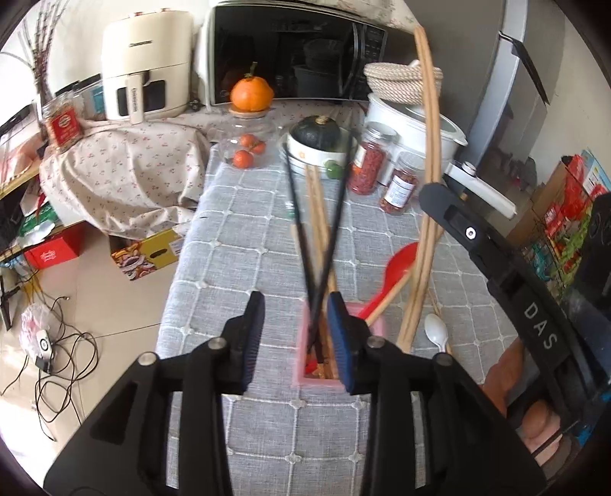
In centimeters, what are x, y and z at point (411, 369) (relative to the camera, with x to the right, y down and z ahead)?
(4.0, 4.5, 6.4)

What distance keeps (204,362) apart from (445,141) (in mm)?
487

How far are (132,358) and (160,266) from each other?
29.7 cm

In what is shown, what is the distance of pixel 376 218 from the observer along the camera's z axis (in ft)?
1.391

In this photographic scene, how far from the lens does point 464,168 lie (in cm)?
40.6

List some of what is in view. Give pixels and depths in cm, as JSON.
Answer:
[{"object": "green squash", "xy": [317, 132], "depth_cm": 43.1}, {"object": "microwave", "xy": [290, 53], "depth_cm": 40.8}, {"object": "red spoon", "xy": [399, 263], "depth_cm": 17.7}, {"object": "pink utensil holder", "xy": [301, 376], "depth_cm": 15.3}, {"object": "white pot", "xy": [412, 118], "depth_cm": 35.4}, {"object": "white plastic spoon", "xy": [436, 331], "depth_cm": 27.4}]

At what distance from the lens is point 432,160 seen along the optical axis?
115 millimetres

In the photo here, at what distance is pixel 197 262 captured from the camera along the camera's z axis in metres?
0.317

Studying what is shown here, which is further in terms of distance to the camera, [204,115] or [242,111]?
[204,115]

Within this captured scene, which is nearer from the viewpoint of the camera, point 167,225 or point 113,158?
point 113,158

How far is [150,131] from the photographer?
0.422m

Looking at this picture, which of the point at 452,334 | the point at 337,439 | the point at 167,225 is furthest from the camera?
the point at 167,225

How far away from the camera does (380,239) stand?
1.280 feet

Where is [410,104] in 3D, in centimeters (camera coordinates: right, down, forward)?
(24.6, -29.1, 39.8)

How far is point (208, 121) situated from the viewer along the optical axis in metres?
0.476

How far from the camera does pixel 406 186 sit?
38.0cm

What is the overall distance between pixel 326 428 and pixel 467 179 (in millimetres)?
534

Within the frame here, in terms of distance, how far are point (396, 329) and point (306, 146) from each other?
1.206 ft
